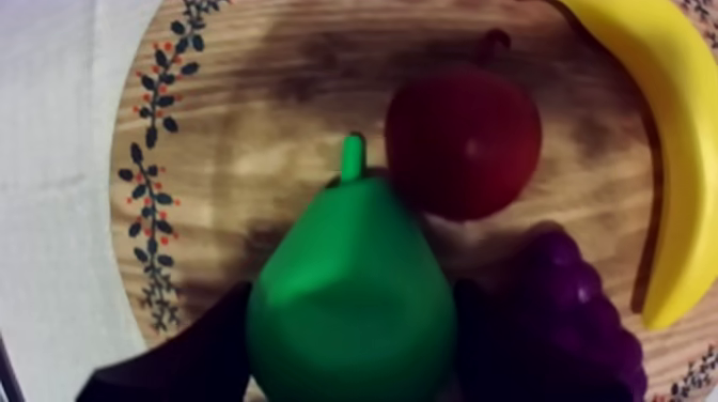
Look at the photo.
The true width of the small red fruit at [461, 140] is 0.046 meters.
When the round wooden board at [214, 140] and the small red fruit at [461, 140] are compared by distance to the camera, the closer is the small red fruit.
The Euclidean distance from the small red fruit at [461, 140] to the banana at [672, 161] measures 0.090 meters.
